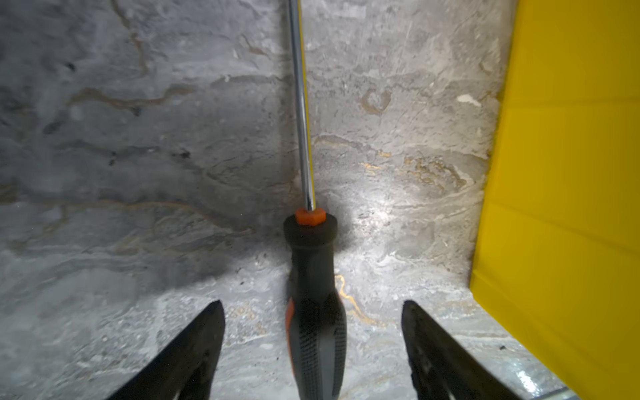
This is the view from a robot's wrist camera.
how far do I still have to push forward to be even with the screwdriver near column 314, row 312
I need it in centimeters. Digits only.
0.6

